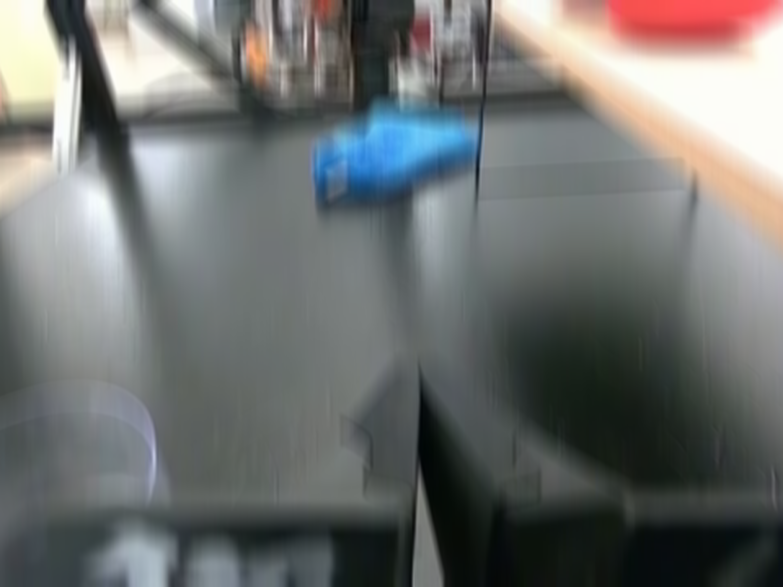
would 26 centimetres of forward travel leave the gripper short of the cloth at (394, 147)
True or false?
True.
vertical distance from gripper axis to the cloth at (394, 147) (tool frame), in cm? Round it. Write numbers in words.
One centimetre up.
